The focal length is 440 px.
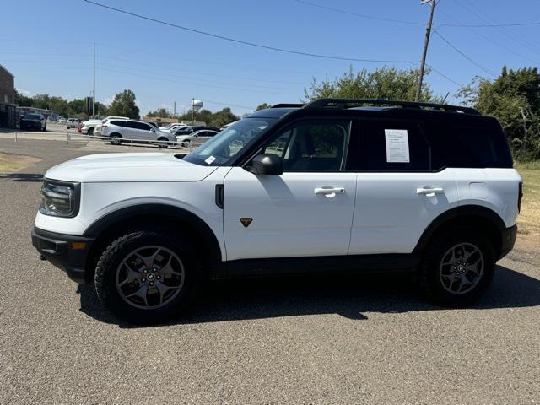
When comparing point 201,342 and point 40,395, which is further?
point 201,342

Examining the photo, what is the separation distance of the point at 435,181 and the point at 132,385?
3153mm

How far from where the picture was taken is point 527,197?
14.3 m

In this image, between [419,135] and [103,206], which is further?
[419,135]

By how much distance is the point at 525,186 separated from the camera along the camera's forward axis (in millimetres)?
17922

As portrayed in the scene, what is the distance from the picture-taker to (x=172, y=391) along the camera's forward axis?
9.14 feet

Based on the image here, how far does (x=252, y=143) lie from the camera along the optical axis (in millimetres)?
3846

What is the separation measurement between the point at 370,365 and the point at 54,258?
2596 millimetres

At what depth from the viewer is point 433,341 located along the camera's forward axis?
3.69 meters

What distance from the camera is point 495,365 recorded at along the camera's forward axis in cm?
335

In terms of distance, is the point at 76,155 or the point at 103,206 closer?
the point at 103,206

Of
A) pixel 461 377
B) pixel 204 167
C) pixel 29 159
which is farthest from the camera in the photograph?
pixel 29 159

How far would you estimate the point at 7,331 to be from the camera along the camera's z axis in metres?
3.39

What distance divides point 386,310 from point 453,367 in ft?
3.33

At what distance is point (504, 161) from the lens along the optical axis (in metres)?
4.54

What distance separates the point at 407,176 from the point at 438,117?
2.45ft

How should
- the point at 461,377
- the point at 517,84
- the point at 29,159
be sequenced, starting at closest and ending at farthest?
the point at 461,377 → the point at 29,159 → the point at 517,84

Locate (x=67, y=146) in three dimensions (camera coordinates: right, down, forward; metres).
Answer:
(-11.81, -3.26, 25.48)

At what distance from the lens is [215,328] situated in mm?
3680

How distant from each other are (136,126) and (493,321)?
1124 inches

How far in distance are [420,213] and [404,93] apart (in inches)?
932

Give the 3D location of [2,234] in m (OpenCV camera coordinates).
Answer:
(-3.67, 0.45, 6.02)

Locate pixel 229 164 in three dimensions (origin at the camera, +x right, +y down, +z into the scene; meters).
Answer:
(-0.35, -0.32, 3.78)
